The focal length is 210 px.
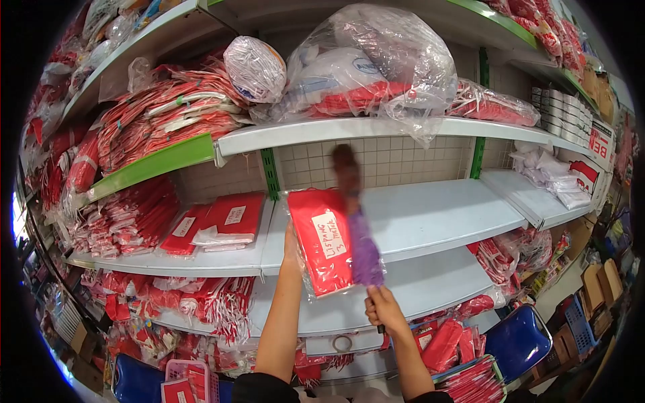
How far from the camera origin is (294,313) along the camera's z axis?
366 millimetres

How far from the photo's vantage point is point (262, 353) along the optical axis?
28.2 cm

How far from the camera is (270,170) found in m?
0.688

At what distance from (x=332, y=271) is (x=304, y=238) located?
95 mm

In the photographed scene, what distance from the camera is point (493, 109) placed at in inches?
13.46

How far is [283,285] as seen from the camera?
0.389m

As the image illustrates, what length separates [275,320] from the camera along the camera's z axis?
0.335 m

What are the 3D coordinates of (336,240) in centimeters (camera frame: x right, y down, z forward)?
(1.3, 8.7, 47.2)

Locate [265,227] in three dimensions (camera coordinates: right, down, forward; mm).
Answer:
(-195, 75, 596)

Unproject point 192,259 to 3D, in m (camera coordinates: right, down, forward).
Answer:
(-0.387, 0.160, 0.470)

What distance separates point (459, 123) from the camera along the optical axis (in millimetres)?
320

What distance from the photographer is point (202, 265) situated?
45.6 cm

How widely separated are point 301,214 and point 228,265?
0.777ft

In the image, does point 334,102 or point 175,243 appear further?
point 175,243

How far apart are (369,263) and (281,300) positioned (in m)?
0.192

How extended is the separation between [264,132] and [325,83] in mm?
121

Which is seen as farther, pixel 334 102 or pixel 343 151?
pixel 343 151

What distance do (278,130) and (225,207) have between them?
440mm

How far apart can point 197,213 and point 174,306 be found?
44.6 centimetres

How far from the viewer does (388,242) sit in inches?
19.88
